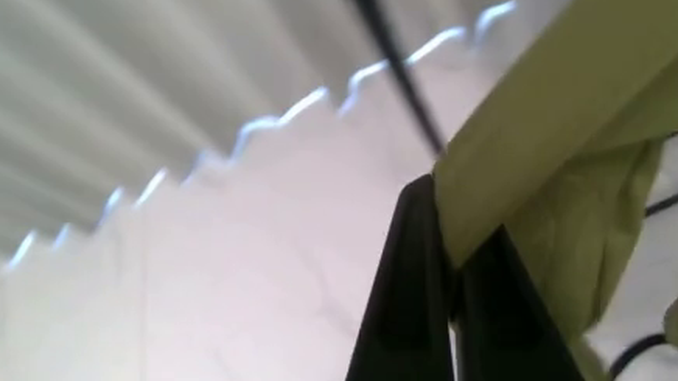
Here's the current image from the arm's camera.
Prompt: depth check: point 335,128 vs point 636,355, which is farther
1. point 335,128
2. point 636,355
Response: 1. point 335,128

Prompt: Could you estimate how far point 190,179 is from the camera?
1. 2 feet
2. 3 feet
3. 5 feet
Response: 3. 5 feet

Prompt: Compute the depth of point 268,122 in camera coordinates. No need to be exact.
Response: 5 feet

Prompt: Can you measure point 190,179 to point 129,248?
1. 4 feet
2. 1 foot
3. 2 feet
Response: 2. 1 foot

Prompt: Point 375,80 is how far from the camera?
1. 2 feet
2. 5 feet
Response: 2. 5 feet

